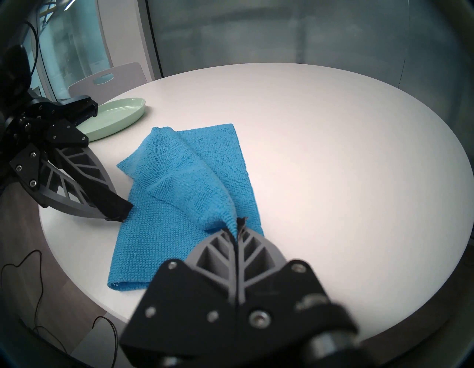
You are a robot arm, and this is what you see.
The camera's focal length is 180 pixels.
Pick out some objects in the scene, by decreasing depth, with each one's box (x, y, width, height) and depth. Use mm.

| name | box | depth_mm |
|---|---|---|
| gray plastic chair | [68, 62, 79, 43] | 842 |
| light green plate | [77, 98, 68, 44] | 373 |

